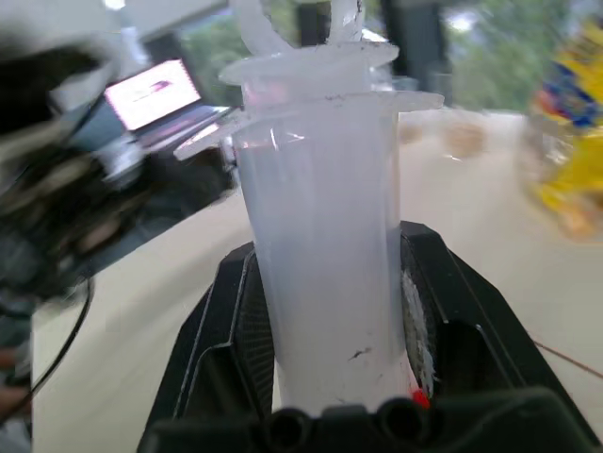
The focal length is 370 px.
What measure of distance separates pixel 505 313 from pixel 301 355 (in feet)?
0.142

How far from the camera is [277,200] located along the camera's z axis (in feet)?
0.246

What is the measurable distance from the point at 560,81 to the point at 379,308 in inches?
14.87

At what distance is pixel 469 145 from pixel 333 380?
0.523 meters

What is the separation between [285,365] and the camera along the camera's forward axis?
88 millimetres

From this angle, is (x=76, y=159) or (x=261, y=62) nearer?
(x=261, y=62)

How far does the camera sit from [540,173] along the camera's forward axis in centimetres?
36.1

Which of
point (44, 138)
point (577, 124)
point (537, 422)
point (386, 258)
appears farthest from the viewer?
point (577, 124)

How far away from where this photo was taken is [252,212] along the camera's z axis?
0.264 ft

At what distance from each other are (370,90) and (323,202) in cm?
2.5

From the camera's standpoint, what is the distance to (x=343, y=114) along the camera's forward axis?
6.9cm

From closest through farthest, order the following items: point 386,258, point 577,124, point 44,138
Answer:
point 386,258, point 44,138, point 577,124

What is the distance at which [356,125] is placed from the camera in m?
0.070

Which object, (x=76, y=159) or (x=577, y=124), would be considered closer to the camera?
(x=76, y=159)

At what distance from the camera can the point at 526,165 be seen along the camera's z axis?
0.381 m

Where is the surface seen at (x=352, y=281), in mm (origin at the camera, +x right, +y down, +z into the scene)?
(12, 12, 78)

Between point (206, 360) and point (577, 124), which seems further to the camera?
point (577, 124)

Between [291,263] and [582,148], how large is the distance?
362 mm

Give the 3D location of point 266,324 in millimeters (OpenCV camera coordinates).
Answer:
(-7, 22, 82)

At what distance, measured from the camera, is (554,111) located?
1.126 feet

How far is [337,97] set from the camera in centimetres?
6.8

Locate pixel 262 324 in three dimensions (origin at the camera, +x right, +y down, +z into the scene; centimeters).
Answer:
(-0.7, 2.1, 7.9)
